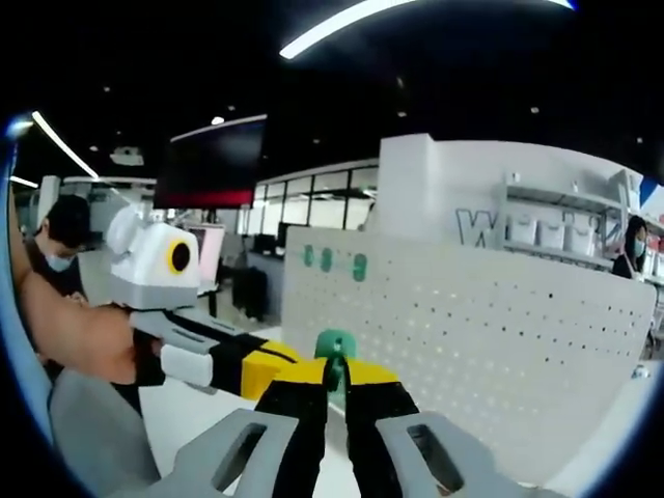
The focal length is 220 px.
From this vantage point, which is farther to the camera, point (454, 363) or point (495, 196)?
point (495, 196)

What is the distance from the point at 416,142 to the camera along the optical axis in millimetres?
2464

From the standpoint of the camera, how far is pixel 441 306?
259 mm

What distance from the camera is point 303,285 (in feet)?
1.49

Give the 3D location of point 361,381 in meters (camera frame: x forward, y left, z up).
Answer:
(0.081, -0.011, -0.052)

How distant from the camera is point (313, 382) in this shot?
79 millimetres

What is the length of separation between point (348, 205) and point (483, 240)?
261.2 centimetres

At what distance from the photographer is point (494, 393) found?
0.19 meters

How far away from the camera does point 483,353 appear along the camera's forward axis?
0.697 feet

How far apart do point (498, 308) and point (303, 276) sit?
361 millimetres

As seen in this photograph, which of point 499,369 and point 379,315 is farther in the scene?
point 379,315

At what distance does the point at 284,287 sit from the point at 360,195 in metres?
3.72

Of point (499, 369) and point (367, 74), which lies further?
point (367, 74)

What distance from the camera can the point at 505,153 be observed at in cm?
185.5

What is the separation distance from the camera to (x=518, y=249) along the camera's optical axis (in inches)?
65.77

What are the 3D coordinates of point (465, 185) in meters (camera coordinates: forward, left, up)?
(2.295, -1.608, 0.893)

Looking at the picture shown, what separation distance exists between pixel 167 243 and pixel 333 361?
5.38 inches
